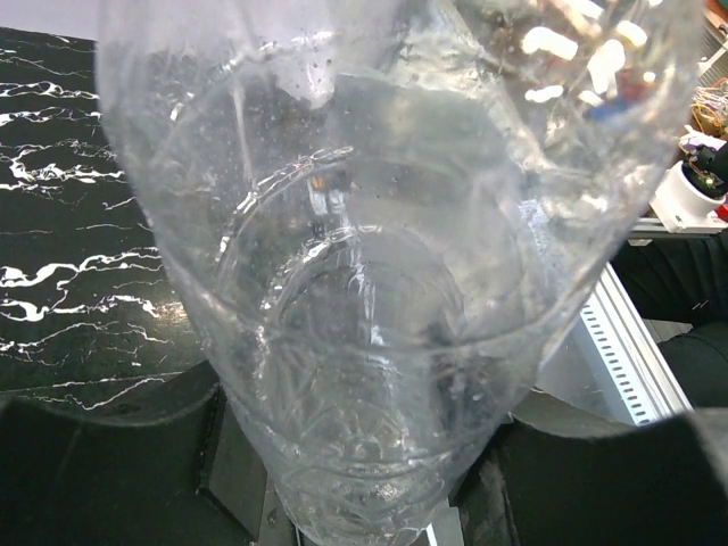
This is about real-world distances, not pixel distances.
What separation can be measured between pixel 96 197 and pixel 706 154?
984mm

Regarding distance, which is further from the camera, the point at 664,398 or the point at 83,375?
the point at 664,398

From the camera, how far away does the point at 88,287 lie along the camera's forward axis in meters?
0.453

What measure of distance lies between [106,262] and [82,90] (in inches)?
10.85

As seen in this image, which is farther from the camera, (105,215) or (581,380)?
(581,380)

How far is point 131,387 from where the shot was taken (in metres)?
0.417

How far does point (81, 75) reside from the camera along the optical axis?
596 mm

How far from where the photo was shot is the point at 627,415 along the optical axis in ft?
1.961

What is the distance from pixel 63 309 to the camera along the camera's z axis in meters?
0.433

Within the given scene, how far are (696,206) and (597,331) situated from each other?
37.3 cm

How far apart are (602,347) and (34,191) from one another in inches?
29.92

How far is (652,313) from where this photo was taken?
103.2 centimetres

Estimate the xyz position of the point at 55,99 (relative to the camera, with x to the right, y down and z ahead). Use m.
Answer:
(-0.398, -0.228, 0.562)

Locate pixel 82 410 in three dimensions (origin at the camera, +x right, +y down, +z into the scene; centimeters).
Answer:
(-25.4, 11.9, 39.4)

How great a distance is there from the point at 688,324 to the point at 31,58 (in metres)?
1.338

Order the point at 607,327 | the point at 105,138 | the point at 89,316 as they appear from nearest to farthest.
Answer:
the point at 89,316 < the point at 105,138 < the point at 607,327

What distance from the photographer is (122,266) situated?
0.476 metres

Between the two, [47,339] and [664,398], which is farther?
[664,398]

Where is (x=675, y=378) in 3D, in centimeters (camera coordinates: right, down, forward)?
(51.0, 16.7, 72.3)

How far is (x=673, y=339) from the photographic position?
2.658 feet

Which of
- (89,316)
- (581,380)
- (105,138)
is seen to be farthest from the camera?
(581,380)

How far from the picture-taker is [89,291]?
1.478 feet

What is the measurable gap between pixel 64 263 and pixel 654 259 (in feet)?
3.631
